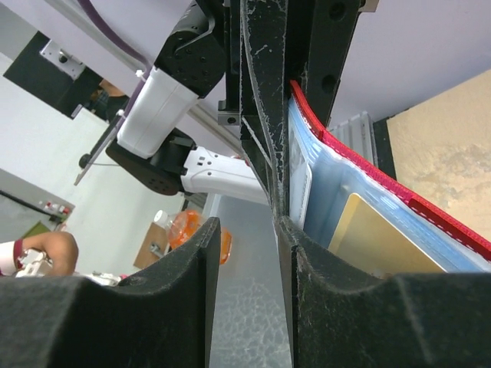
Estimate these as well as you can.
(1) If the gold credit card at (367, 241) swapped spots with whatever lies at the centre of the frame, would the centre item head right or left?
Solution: right
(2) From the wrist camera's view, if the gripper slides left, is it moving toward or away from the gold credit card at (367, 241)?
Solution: away from
